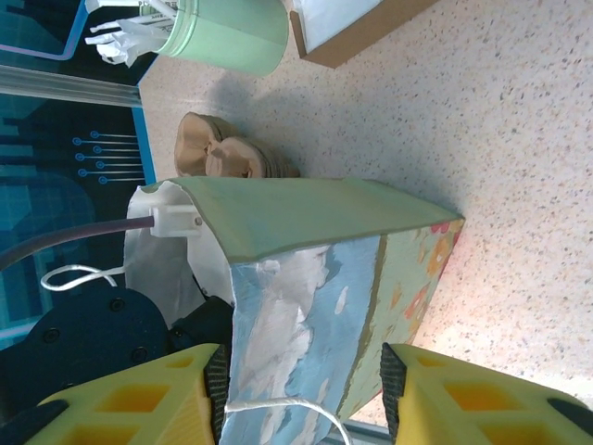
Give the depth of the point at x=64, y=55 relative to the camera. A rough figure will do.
Maybe 29 inches.
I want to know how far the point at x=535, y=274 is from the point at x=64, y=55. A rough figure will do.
Just about 35 inches.
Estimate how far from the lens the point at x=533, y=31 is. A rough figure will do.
I'd estimate 11 inches.
